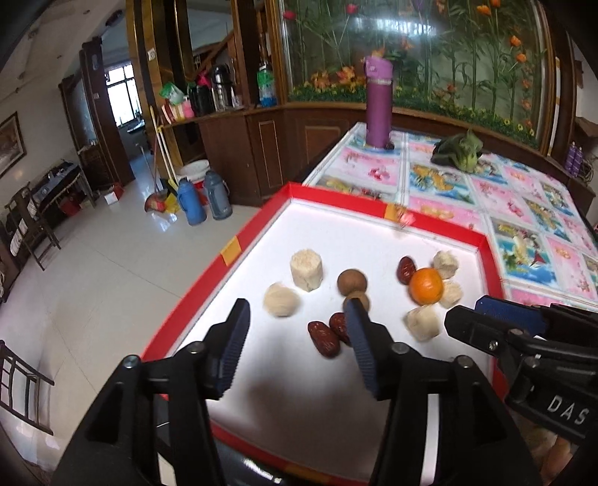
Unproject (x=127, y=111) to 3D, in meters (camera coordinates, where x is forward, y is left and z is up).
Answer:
(3.214, 3.558, 2.836)

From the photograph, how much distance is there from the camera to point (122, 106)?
10.008ft

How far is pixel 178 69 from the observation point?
1.308 metres

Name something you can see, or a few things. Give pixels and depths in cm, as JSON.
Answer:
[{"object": "purple flask", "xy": [378, 108], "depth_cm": 42.1}, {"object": "green leafy vegetable", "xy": [458, 153], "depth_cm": 36.5}, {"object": "blurred round beige chunk", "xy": [281, 305], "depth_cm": 17.2}, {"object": "red-rimmed white tray", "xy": [239, 247], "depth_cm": 21.7}, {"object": "orange", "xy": [426, 286], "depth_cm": 16.3}]

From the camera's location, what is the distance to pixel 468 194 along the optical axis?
314mm

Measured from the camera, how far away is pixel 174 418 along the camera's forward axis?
4.2 centimetres

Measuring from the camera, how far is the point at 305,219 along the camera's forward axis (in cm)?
26.9

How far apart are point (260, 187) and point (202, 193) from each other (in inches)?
18.08

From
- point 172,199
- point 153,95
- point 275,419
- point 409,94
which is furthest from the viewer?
point 172,199

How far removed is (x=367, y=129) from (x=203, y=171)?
1.405 m

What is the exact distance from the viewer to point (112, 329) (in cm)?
95.1

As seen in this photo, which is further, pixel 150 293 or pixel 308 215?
pixel 150 293

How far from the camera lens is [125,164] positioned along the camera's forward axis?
2.496m

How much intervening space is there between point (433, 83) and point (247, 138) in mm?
1186

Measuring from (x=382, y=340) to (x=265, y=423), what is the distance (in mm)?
103

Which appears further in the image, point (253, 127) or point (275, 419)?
point (253, 127)

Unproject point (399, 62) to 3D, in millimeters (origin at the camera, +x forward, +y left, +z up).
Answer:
(873, -570, 1016)

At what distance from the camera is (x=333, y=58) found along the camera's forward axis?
0.988 metres
